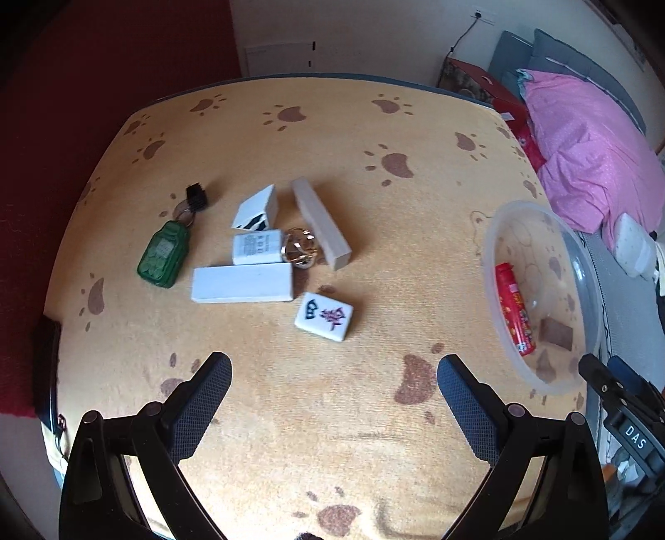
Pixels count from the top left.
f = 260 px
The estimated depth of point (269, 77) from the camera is 345 millimetres.
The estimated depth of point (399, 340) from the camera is 212 millimetres.
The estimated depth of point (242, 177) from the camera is 261 millimetres.
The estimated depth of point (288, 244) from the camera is 209 millimetres.
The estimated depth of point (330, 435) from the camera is 184 millimetres.
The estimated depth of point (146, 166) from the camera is 271 millimetres.
